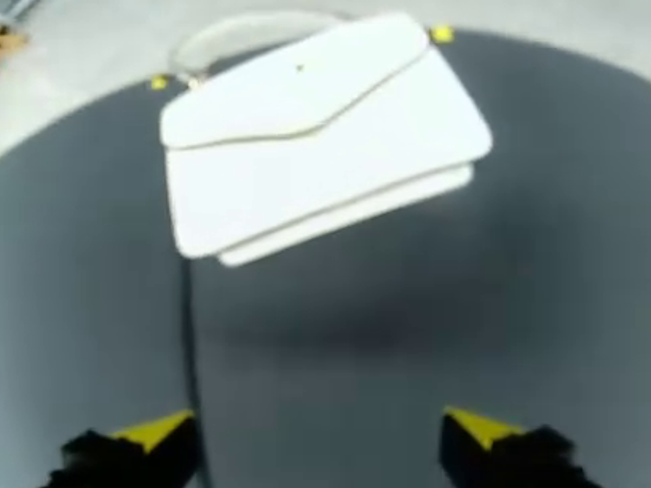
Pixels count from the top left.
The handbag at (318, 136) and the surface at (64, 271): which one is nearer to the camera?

the handbag at (318, 136)

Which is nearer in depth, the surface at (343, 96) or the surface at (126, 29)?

the surface at (343, 96)

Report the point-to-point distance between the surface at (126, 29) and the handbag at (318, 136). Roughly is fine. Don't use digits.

thirty-five centimetres

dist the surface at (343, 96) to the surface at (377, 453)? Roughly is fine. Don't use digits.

twenty-five centimetres

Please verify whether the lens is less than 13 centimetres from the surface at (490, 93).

nope

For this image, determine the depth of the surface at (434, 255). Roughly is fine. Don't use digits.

twenty-three centimetres

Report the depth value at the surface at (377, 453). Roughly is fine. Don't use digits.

twenty-two centimetres

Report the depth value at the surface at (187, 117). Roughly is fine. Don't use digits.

twenty-one centimetres

